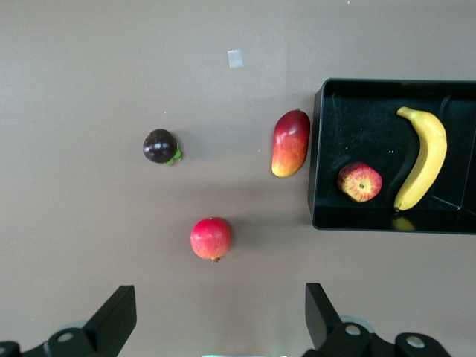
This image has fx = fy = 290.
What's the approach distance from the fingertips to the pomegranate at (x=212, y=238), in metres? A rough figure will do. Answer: 0.35 m
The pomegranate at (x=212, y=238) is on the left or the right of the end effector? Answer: Left
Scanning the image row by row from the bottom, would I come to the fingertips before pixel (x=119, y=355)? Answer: No
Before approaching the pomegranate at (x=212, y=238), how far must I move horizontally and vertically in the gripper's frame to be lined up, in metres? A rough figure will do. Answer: Left: 0.04 m, down: 0.07 m
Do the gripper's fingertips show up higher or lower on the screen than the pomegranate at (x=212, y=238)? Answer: Lower
